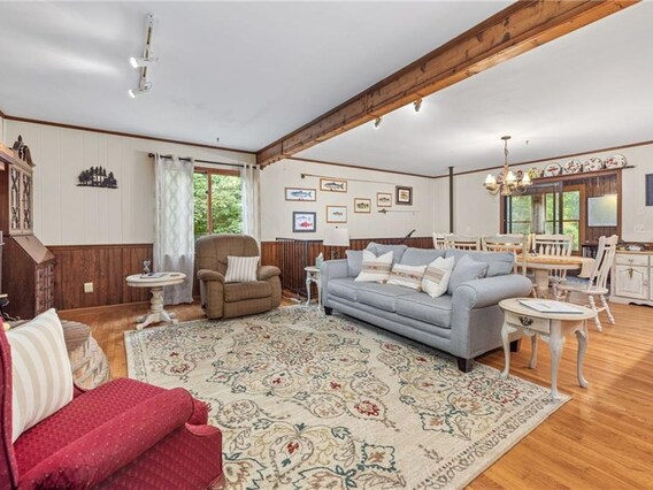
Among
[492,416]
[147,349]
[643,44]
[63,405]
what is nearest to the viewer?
[63,405]

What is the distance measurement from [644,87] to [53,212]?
6.73 meters

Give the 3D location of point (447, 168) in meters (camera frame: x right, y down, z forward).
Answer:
(2.66, -1.67, 7.19)

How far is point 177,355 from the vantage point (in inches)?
118

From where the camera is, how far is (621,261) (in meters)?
4.74

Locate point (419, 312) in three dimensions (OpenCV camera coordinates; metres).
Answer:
(0.81, 0.58, 2.86)

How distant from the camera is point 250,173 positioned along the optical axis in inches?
218

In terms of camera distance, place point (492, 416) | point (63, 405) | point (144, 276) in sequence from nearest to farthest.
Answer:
point (63, 405) < point (492, 416) < point (144, 276)

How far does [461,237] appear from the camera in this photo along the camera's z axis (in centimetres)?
434

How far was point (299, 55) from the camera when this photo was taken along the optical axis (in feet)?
8.62

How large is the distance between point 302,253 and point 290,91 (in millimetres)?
2593

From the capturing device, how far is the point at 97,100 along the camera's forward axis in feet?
11.8

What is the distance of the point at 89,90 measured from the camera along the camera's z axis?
10.9 feet

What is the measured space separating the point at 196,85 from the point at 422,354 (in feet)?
10.6

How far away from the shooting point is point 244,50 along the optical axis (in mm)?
2558

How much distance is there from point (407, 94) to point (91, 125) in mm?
4087

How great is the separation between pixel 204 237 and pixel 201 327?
4.31ft

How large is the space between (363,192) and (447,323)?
192 inches

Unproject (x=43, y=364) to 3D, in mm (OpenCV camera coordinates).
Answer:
(-915, 385, 1118)

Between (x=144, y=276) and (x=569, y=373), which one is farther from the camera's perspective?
(x=144, y=276)

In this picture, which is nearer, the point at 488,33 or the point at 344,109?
the point at 488,33

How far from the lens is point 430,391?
2.28 m

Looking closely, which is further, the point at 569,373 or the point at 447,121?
the point at 447,121
